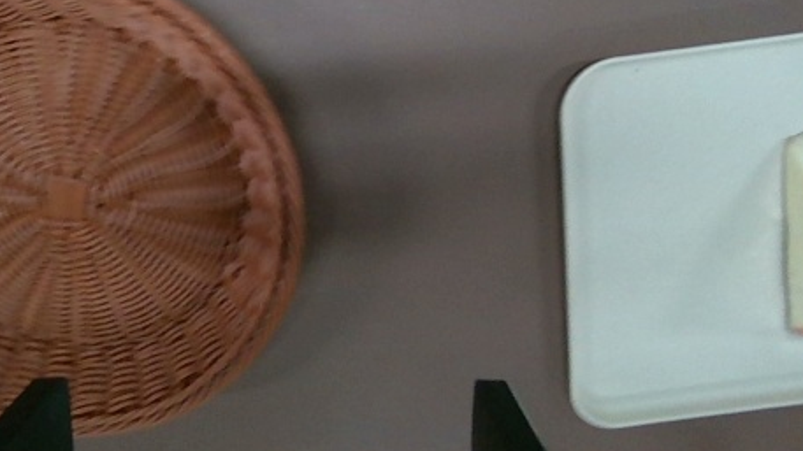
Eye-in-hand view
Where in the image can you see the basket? (44, 190)
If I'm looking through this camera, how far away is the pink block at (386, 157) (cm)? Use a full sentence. I can't answer that: there isn't a pink block in the photo.
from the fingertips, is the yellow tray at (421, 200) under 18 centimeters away This image doesn't seem to have a yellow tray in it.
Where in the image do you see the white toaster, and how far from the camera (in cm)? No white toaster in view, so I can't say.
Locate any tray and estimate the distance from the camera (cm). (659, 232), 45.4 centimeters
